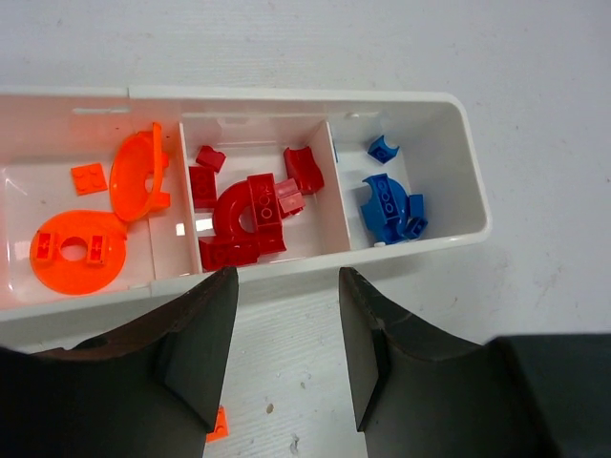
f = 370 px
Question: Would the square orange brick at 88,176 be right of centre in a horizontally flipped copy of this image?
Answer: yes

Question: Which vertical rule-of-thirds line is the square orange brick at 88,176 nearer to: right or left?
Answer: left

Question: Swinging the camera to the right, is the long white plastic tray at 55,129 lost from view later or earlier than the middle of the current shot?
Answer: earlier

